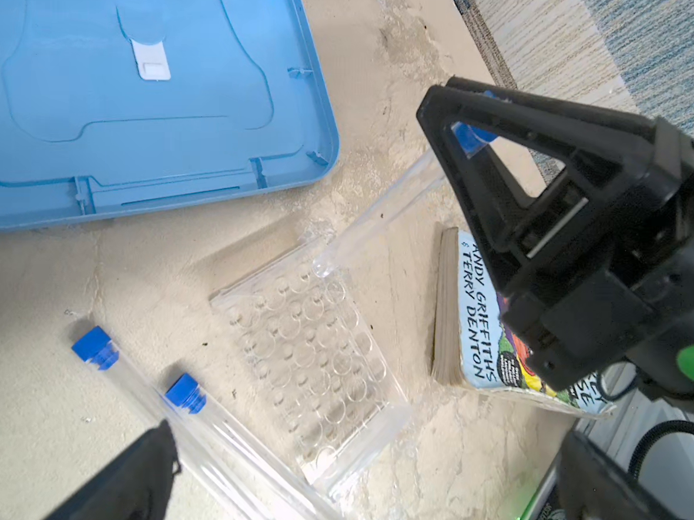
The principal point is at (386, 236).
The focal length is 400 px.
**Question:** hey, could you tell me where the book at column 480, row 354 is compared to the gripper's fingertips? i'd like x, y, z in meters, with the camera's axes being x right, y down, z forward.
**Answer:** 0.094, 0.045, 0.227

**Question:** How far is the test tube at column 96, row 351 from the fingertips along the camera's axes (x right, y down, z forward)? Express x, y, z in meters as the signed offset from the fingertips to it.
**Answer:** -0.142, 0.011, 0.116

